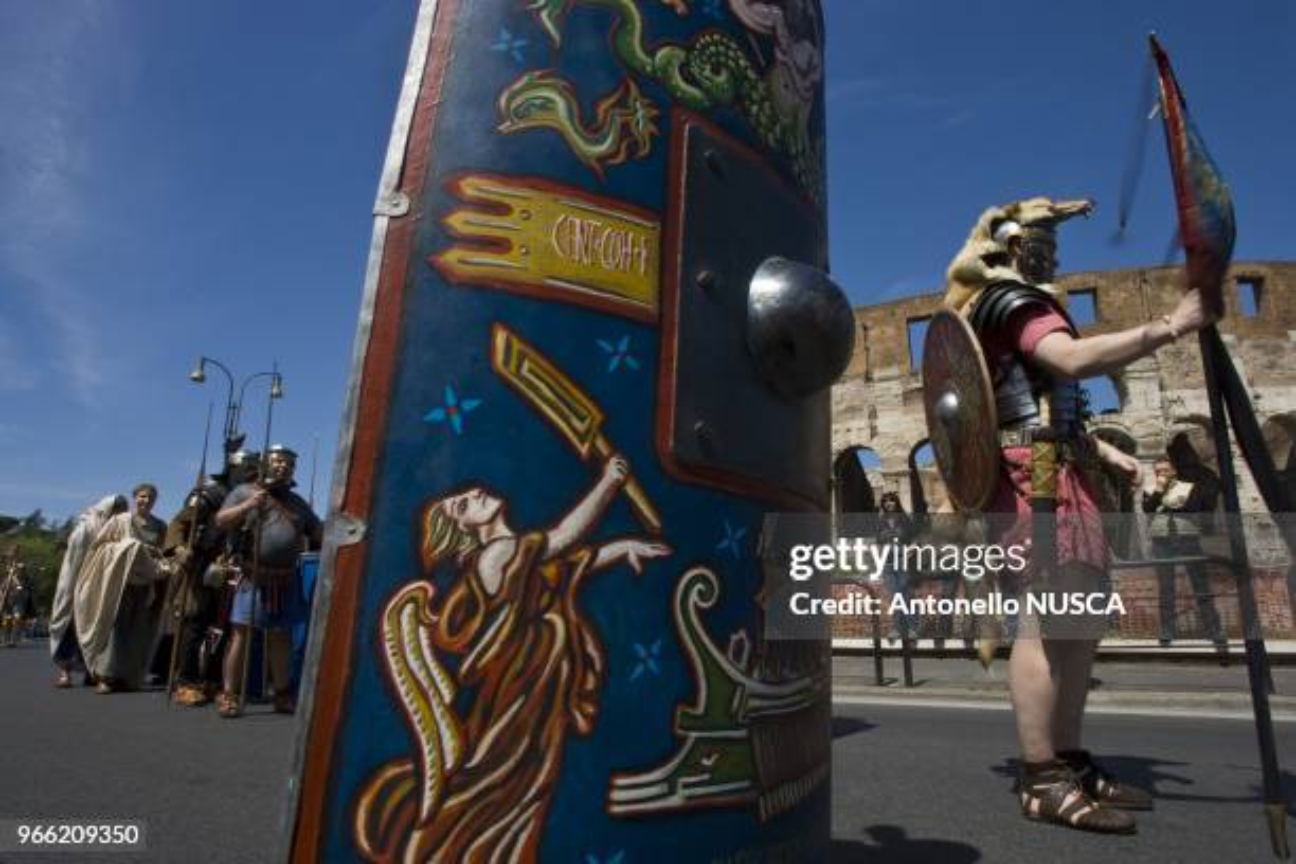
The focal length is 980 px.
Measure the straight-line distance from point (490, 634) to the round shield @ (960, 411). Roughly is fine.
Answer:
Between point (490, 634) and the round shield @ (960, 411), the distance is 200 centimeters.
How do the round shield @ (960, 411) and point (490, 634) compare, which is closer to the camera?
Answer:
For the round shield @ (960, 411) versus point (490, 634), closer to the camera is point (490, 634).
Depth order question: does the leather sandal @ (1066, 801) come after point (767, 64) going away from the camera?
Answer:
yes
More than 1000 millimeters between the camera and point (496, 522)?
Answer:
yes
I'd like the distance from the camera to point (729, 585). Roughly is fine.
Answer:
The z-distance from the camera to point (729, 585) is 166 centimeters.
